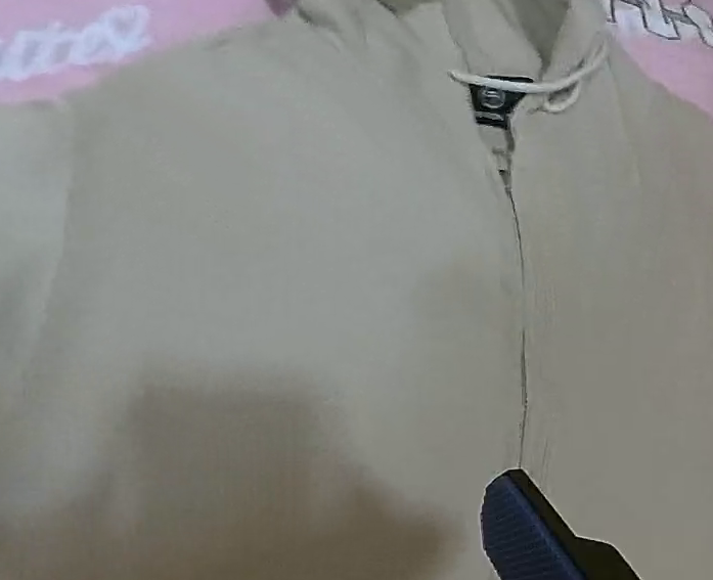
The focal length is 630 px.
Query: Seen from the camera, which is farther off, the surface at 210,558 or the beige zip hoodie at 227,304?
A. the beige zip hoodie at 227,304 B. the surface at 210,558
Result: A
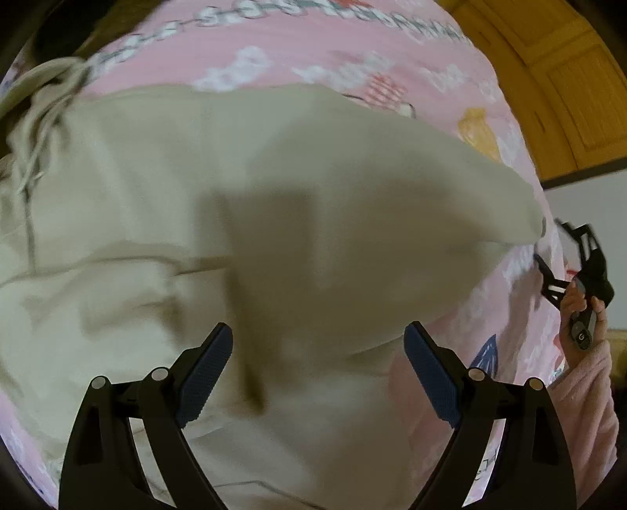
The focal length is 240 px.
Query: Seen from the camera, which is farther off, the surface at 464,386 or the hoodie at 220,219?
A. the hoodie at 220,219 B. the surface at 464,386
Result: A
